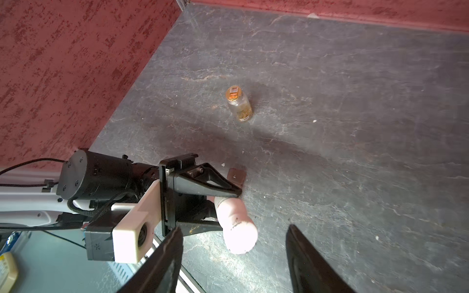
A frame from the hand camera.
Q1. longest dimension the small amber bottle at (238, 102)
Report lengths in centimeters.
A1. Around 9.4 centimeters long.

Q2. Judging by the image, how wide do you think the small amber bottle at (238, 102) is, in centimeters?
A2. About 4.7 centimeters, judging by the image.

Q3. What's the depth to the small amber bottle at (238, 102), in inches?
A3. I'd estimate 14.5 inches.

